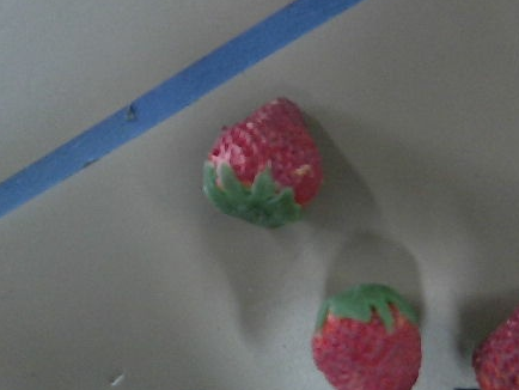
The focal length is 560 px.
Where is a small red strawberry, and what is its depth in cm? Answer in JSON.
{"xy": [365, 342], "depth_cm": 14.9}
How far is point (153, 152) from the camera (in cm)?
17.7
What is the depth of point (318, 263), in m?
0.173
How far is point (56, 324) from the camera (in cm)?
19.1
